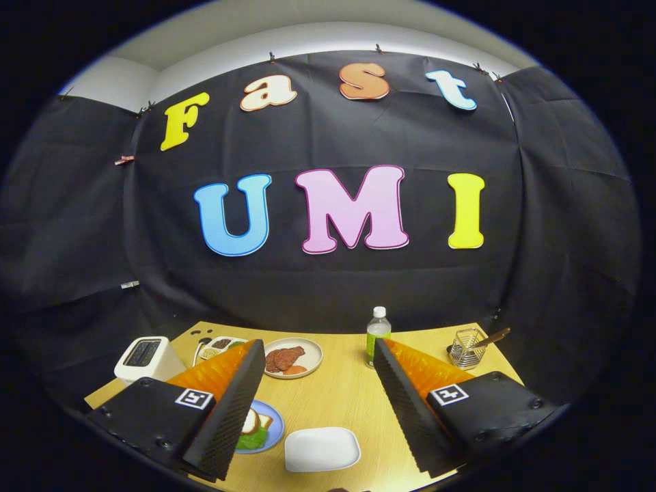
quick q: the spot at pixel (353, 318) farther from cam than the wooden table at pixel (349, 402)?
Yes

I'd like the distance from the camera to the spot at pixel (212, 311). Measure in millimetres.
874

Who's farther from the camera here, the spot at pixel (272, 260) or the utensil at pixel (495, 337)?
spot at pixel (272, 260)

What's the z-distance of the spot at pixel (157, 169) from the camera (millimetres)?
811

